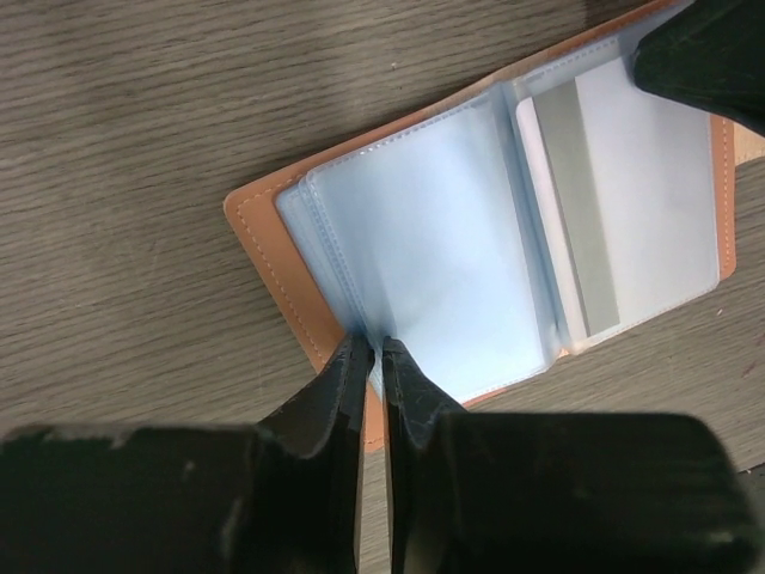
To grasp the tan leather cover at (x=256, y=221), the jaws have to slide left.
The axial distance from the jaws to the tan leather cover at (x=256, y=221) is 1.6 cm.
